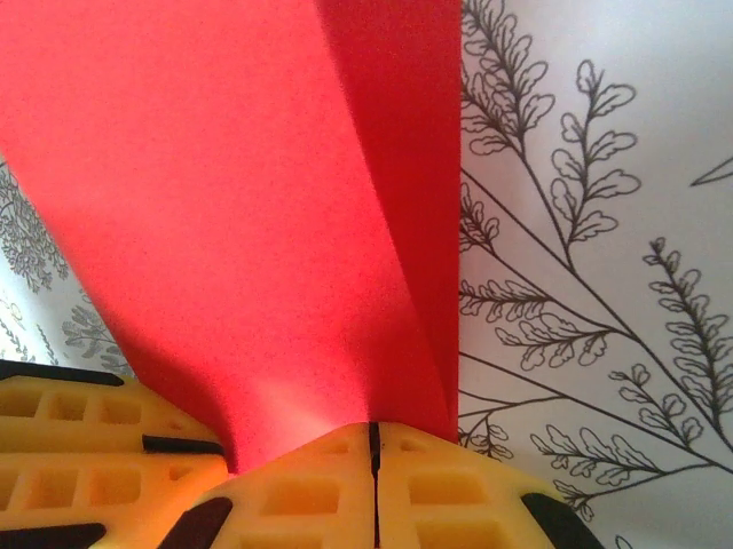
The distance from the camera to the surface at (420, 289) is 3.0 inches.
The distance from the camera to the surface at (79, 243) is 4.9 inches.
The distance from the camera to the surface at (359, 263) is 3.2 inches.
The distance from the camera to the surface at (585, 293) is 2.5 inches.
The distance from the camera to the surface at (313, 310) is 3.6 inches.
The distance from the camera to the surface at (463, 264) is 2.8 inches.
